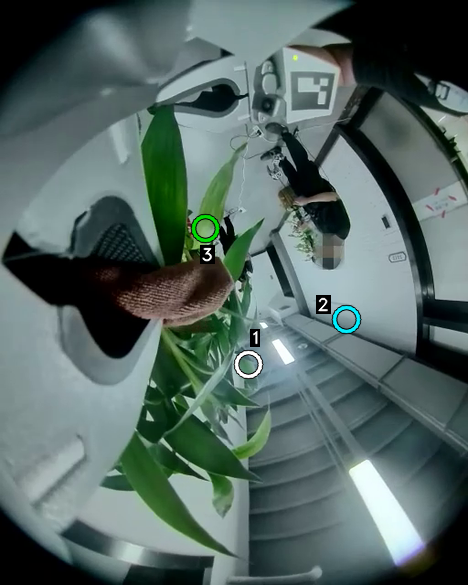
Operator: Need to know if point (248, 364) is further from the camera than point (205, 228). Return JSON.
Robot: {"value": true}
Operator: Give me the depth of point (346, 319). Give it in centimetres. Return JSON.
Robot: {"value_cm": 253}
